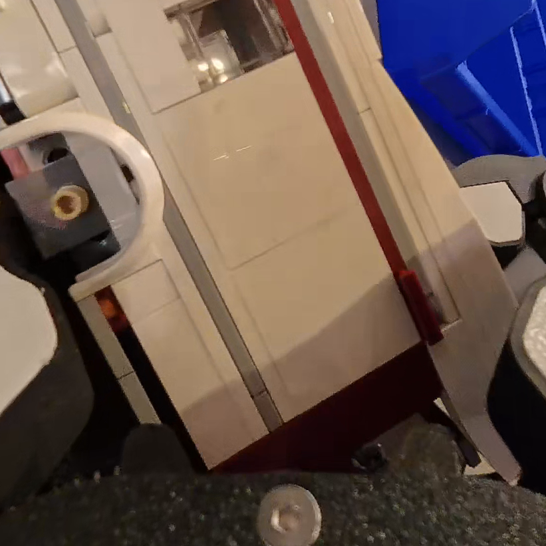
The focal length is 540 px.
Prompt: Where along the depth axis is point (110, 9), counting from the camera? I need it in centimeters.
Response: It's about 8.6 cm away.

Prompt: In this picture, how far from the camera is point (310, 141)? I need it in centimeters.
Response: The depth is 10.1 cm.

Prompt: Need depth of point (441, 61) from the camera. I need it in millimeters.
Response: 304 mm or so.

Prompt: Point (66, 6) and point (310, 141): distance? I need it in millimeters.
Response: Straight line: 49 mm.

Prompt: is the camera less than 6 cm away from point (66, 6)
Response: no

